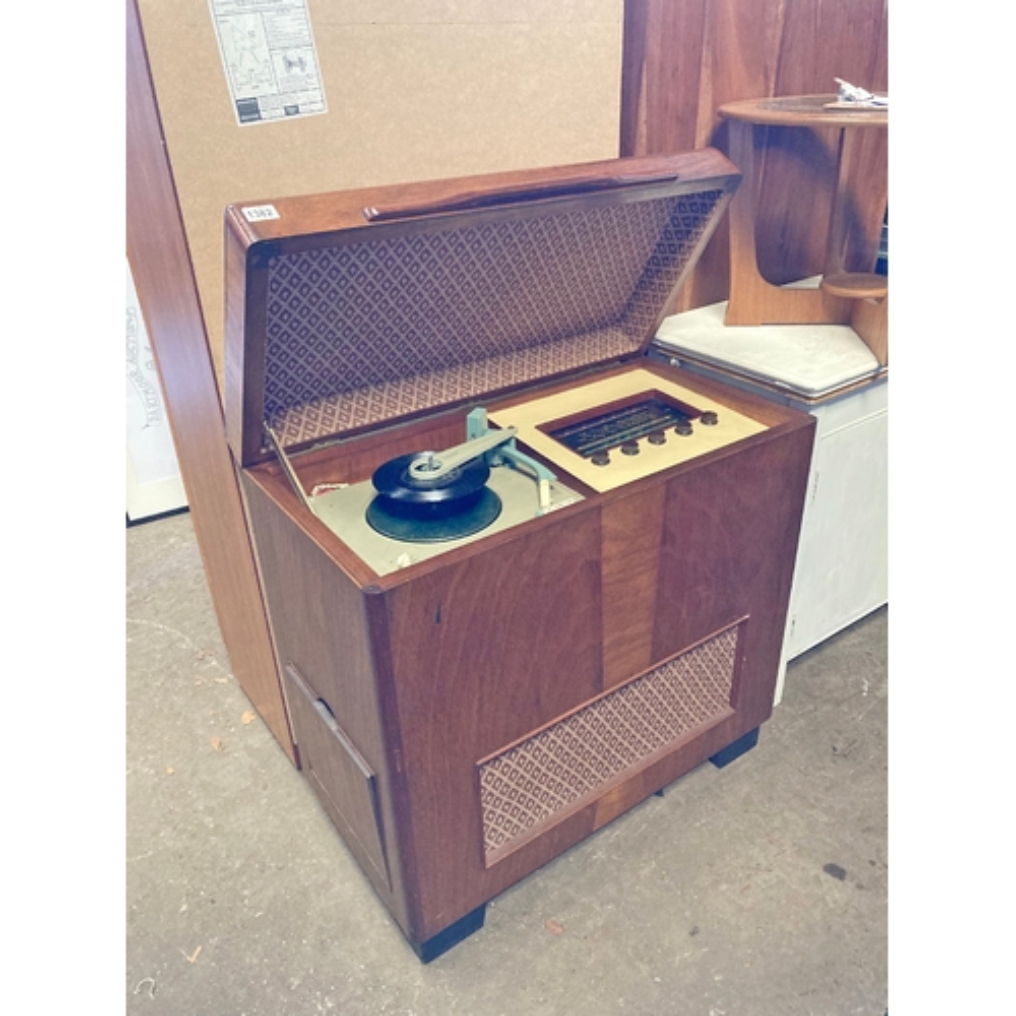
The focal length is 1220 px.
[request] Let's figure out how wide the vintage radiogram is.
[reply] around 0.78 m
[request] length the open lid please
[reply] around 0.78 m
[request] Where along the depth axis is the vintage radiogram, counting from the camera?
[reply] around 1.68 m
[request] Give me the longest visible dimension of the black turntable platter at (431, 500).
[reply] around 0.18 m
